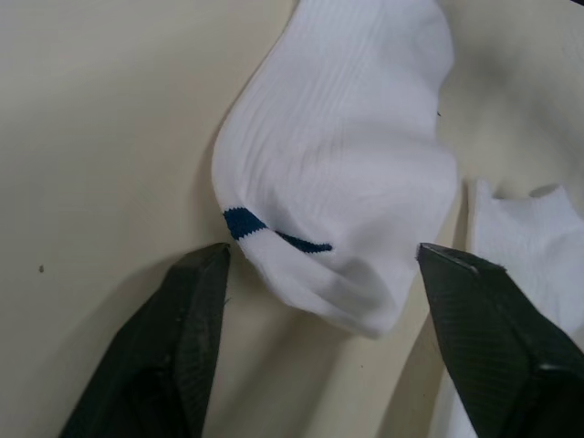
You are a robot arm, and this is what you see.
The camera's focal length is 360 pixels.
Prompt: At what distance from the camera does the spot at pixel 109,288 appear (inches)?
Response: approximately 3.3 in

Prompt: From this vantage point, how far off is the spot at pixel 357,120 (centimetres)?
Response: approximately 13.2 cm

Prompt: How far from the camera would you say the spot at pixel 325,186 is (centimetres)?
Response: approximately 11.2 cm

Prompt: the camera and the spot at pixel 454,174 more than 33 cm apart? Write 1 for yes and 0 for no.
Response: 0

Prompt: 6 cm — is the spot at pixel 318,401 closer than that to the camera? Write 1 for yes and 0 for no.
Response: 0

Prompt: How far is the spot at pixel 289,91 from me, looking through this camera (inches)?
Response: approximately 4.7 in

